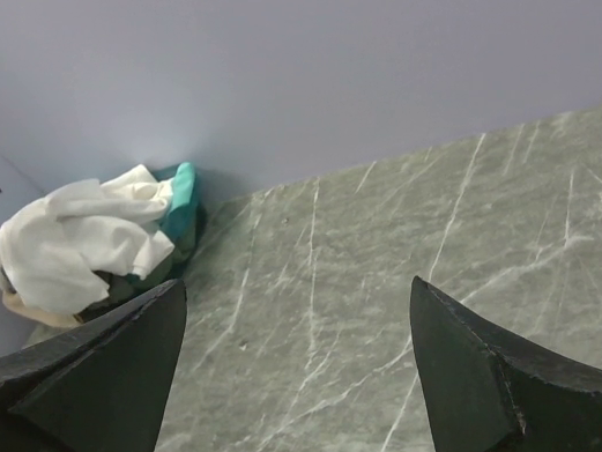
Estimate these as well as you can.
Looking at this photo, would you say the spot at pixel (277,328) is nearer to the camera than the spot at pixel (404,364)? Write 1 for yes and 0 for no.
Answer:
0
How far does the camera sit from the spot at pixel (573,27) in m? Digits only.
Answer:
0.462
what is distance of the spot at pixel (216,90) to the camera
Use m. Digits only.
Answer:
0.638
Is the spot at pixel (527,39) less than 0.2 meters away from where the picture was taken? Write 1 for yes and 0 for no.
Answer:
0
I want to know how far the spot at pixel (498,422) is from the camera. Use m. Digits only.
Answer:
0.076
